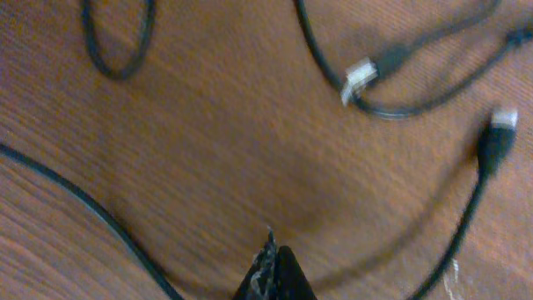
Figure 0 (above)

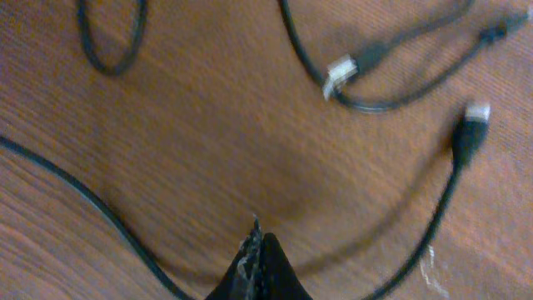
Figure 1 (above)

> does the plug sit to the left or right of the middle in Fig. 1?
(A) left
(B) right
B
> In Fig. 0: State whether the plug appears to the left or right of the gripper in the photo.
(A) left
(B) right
B
